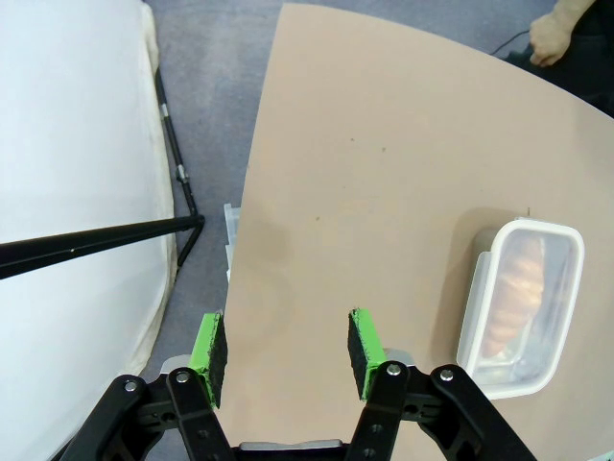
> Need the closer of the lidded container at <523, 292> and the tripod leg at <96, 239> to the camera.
The lidded container.
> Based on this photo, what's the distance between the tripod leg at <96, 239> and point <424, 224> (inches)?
Approximately 19.1 inches.
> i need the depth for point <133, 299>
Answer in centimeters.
Approximately 105.1 centimeters.
